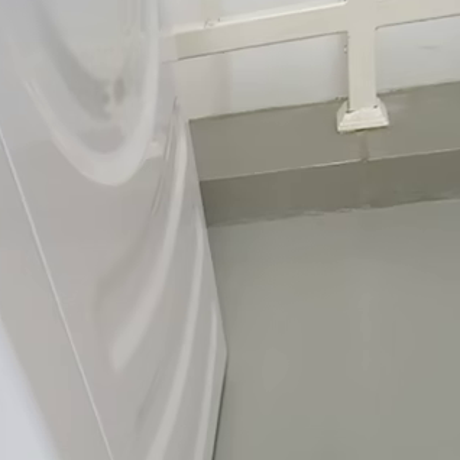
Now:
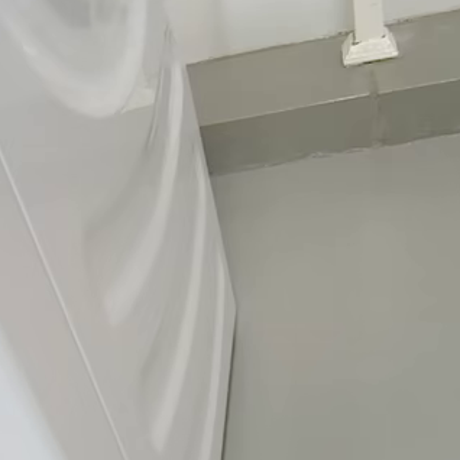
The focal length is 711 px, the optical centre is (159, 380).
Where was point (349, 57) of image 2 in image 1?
[342, 124]
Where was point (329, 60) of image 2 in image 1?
[323, 125]
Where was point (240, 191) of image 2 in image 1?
[236, 243]
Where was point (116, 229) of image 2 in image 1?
[122, 283]
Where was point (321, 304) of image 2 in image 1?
[308, 354]
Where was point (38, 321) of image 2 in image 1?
[53, 364]
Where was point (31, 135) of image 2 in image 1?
[55, 205]
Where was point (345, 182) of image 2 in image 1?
[335, 240]
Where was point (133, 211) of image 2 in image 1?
[137, 267]
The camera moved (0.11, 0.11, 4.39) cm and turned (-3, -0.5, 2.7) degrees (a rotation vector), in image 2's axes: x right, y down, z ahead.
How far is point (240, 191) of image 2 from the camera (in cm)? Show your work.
Match in image 1: (236, 243)
Lens distortion: small
Corrected for the turn = (236, 243) rotated by (3, 0.5, -2.7) degrees = (236, 200)
Disparity in y = 200 − 191 = 9 px, too small to triangulate
Depth by eye ≈ 91.7 cm
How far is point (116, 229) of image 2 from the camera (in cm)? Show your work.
Match in image 1: (122, 283)
Lens distortion: small
Corrected for the turn = (122, 283) rotated by (3, 0.5, -2.7) degrees = (122, 247)
Disparity in y = 247 − 229 = 18 px
Pixels from centre = 247 − 380 = -133 px
Depth = (focal length × move down − pixels from centre × move ahead) / disparity = (711 × 0.11 − (-133) × 4.39) / 18 = (78.21 − (-583.87)) / 18 = 662.08 / 18 = 36.8 cm
